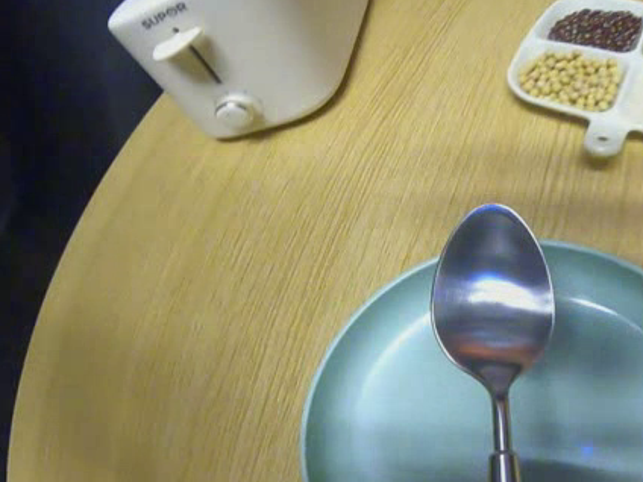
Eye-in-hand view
Range to the metal spoon @ (493, 303), in cm? No need to be exact. Write numbers in words.
=> fifteen centimetres
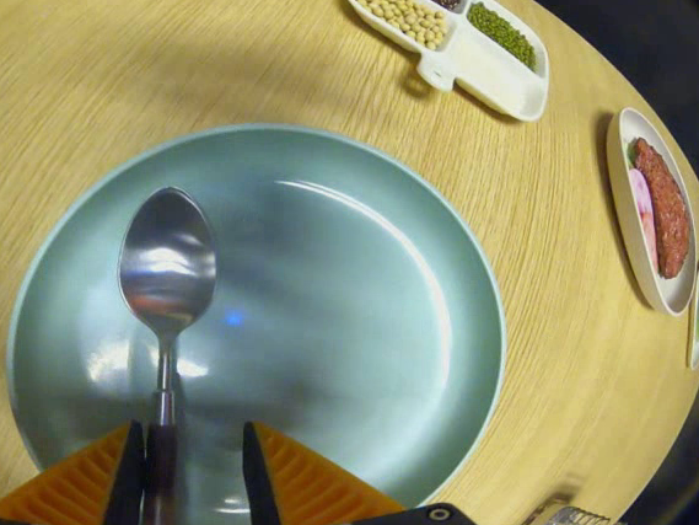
Range to the metal spoon @ (168, 274), in cm? No need to be exact. Write numbers in words.
=> fifteen centimetres
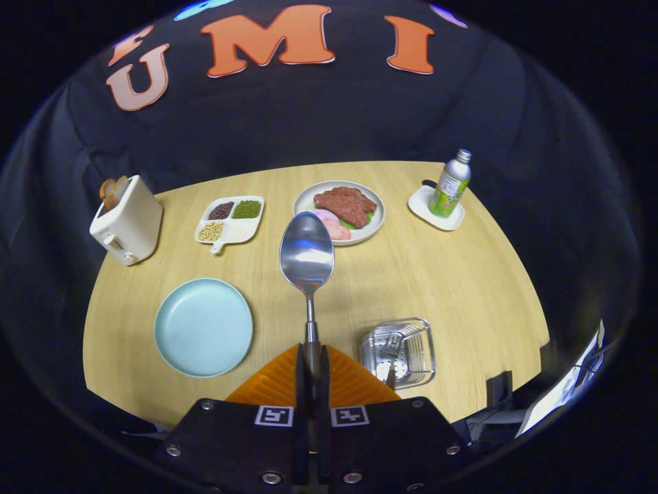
Range to the holder @ (399, 351), in cm? No need to be exact. Write numbers in words.
=> thirty-two centimetres
